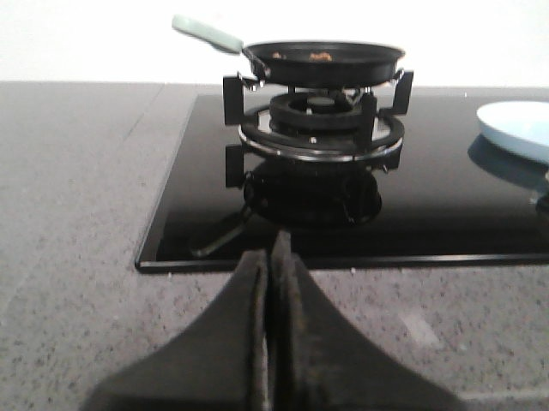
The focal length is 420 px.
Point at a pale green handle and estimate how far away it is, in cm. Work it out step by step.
Pixel: (221, 40)
Opposite edges: (172, 18), (241, 49)
Apparent size = sqrt((241 - 172)**2 + (49 - 18)**2) = 76 px
True size ~ 6.2 cm
Depth = focal length * true size / apparent size = 420 * 6.2 / 76 = 34.3 cm
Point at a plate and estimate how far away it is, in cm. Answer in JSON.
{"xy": [515, 126], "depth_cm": 49.1}
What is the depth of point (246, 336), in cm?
7.3
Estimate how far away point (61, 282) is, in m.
0.23
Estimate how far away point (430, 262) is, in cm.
25.7
